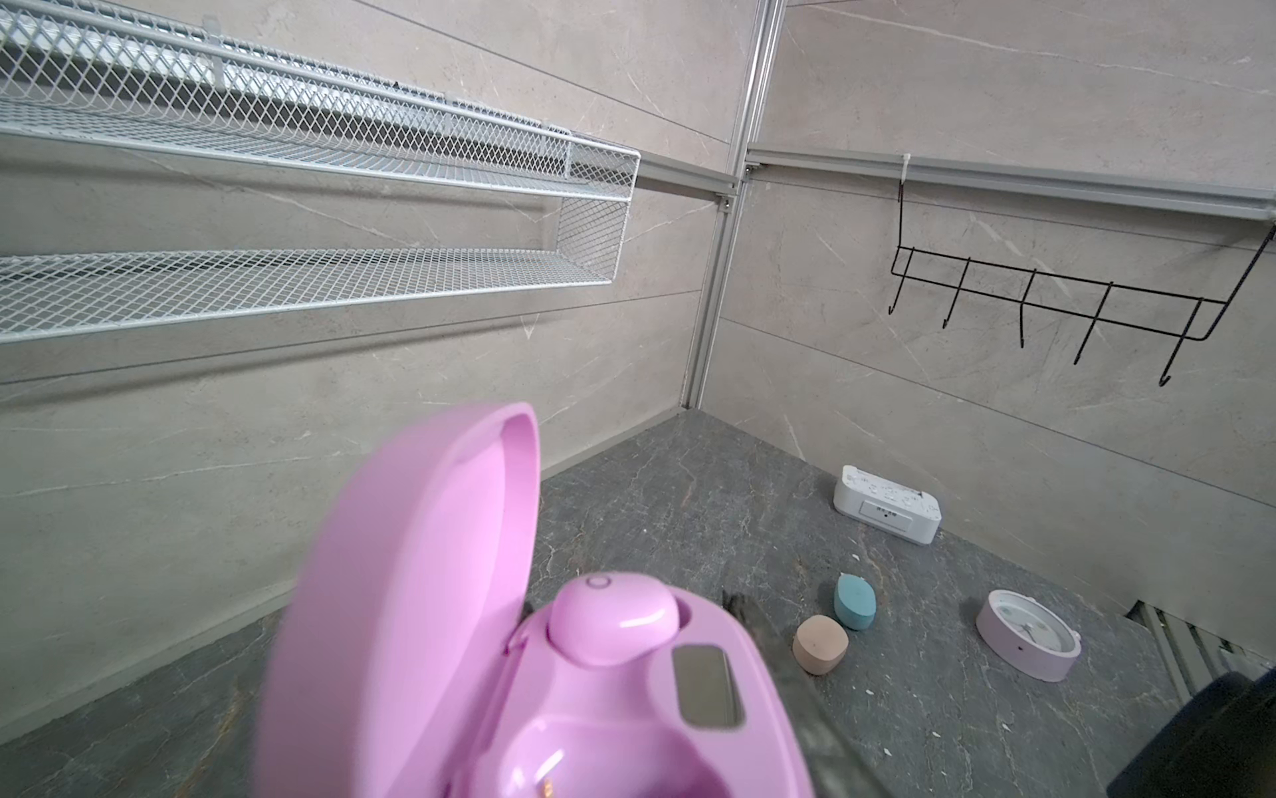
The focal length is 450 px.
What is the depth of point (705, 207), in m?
0.821
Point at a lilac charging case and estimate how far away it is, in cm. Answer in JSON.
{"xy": [555, 696], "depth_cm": 6.2}
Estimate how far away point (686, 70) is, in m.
0.657
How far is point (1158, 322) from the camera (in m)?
0.563
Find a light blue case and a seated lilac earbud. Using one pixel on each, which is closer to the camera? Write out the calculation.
Light blue case: pixel (852, 596), depth ≈ 50.1 cm
Seated lilac earbud: pixel (613, 613), depth ≈ 7.0 cm
Compare the depths: 7.0 < 50.1
Answer: seated lilac earbud
